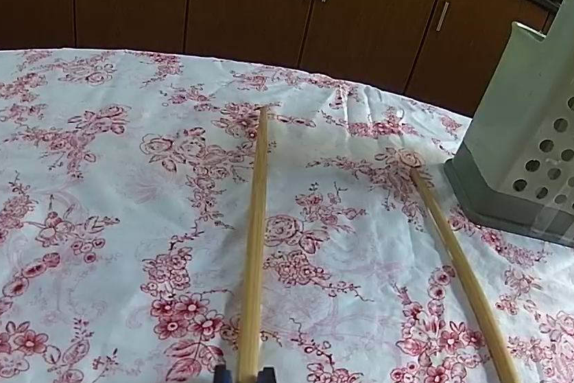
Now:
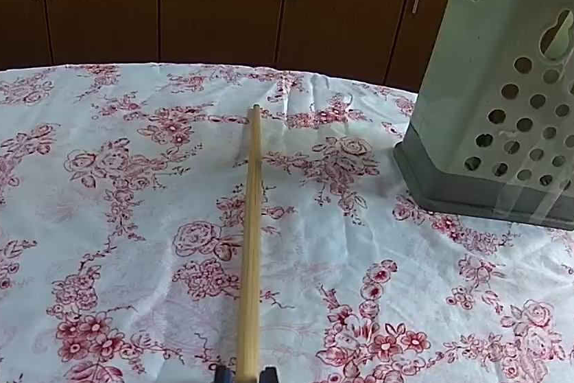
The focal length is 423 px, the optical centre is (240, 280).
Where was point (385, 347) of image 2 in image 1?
[450, 342]
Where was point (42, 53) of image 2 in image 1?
[67, 38]
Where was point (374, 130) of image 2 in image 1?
[425, 145]
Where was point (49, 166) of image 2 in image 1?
[125, 146]
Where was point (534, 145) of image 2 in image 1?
[573, 173]
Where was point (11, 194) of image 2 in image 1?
[88, 169]
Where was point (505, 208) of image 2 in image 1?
[541, 227]
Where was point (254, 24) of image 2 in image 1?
[280, 28]
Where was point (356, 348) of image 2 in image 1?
[428, 341]
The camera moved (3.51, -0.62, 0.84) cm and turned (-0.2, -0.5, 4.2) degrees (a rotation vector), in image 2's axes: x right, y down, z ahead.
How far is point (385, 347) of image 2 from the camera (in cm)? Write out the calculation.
Match in image 1: (450, 342)
Lens distortion: too large to triangulate
Depth by eye ≈ 14.4 cm
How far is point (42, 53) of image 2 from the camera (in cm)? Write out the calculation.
Match in image 1: (67, 38)
Lens distortion: too large to triangulate
Depth by eye ≈ 115.8 cm
